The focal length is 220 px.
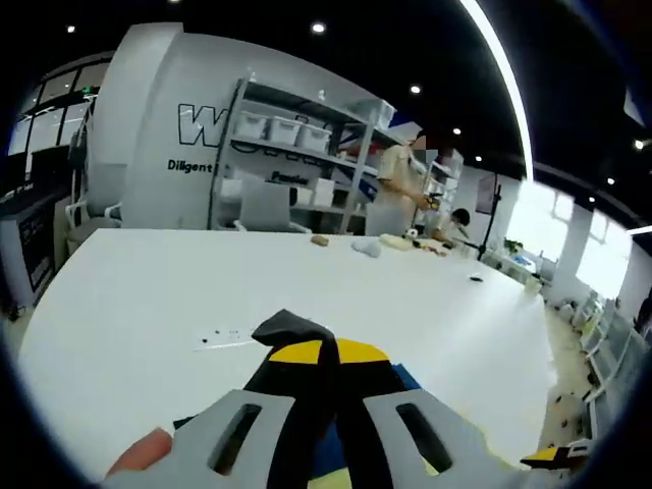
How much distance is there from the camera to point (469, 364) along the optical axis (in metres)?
0.37

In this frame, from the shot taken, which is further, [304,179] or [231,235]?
[304,179]

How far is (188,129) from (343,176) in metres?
2.18

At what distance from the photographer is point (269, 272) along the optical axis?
0.61 m

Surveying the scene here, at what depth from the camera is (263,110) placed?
6.757 ft

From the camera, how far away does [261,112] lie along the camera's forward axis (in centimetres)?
206.2

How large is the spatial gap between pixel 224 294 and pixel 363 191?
3197mm

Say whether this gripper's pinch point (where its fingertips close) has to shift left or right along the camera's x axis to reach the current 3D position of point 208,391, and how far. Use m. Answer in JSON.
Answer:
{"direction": "left", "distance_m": 0.171}

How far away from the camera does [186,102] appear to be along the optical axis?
154.0cm

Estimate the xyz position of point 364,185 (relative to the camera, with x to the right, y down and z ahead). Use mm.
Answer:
(537, -938, 3361)

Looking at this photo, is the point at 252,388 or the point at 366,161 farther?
the point at 366,161

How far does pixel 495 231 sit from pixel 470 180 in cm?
154.5

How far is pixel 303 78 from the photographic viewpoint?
2.17 metres

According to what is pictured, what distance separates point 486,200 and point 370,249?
142.8cm

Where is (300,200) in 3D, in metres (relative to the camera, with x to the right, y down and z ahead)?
(-0.321, -0.461, 2.215)

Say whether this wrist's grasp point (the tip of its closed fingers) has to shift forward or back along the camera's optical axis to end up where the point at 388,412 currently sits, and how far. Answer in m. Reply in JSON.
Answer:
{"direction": "back", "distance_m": 0.076}

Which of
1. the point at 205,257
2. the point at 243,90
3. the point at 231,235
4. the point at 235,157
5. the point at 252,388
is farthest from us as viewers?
the point at 235,157

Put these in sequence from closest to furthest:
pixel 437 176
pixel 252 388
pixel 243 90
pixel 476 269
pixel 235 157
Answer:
1. pixel 252 388
2. pixel 476 269
3. pixel 243 90
4. pixel 235 157
5. pixel 437 176

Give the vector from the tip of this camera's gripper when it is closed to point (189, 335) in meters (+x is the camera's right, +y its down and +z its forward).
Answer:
(-0.249, 0.113, 0.176)

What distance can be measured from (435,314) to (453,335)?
10.6 cm

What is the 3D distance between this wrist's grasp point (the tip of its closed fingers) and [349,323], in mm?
373

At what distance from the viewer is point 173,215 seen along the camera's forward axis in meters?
1.92

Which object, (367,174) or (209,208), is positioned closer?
(209,208)

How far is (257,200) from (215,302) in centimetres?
141.2

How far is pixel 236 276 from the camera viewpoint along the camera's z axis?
1.773 ft

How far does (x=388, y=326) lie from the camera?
48.8cm

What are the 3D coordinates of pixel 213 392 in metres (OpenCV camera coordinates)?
(-0.167, 0.211, 0.219)
